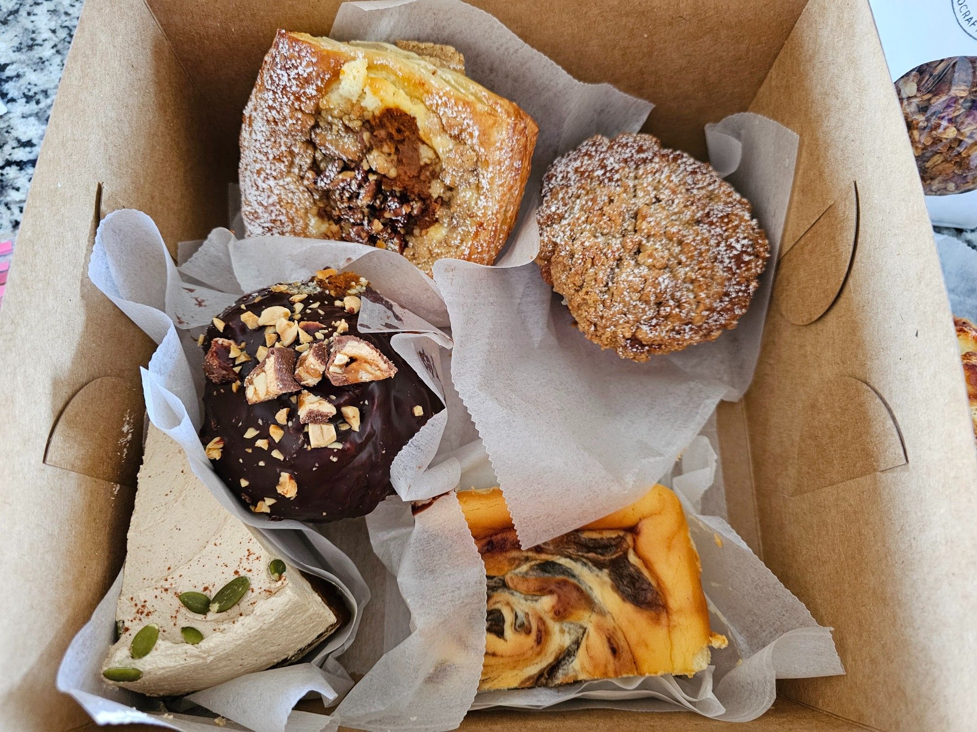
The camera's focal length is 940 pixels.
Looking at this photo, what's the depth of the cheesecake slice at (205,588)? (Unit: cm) Approx. 31.9 centimeters
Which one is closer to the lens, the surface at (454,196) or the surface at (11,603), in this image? The surface at (11,603)
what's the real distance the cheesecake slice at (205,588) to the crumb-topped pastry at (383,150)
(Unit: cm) Approx. 16.9 centimeters
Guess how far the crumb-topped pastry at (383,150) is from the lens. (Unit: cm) Approx. 35.1 centimeters
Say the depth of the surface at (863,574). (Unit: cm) Approx. 32.2 centimeters
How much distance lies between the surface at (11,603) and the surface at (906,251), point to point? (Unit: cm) Approx. 30.4 centimeters
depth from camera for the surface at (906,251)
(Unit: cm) Approx. 31.1 centimeters
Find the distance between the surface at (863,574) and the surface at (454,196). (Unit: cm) Approx. 19.9 centimeters
